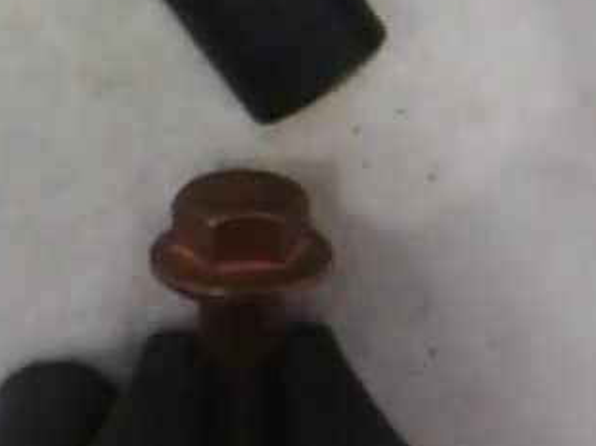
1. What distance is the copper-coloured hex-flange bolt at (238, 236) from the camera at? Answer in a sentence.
The depth is 9.8 centimetres.
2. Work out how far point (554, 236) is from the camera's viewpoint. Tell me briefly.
11.5 centimetres.
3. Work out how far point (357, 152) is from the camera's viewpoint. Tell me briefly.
10.9 centimetres or so.
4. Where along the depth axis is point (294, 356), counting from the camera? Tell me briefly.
Approximately 10.8 centimetres.
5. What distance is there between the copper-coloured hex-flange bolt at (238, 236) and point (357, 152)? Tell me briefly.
Around 2.0 centimetres, point to point.
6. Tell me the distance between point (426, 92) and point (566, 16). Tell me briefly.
Best guess: 1.8 centimetres.
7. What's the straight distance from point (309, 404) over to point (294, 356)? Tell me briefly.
Straight line: 1.1 centimetres.
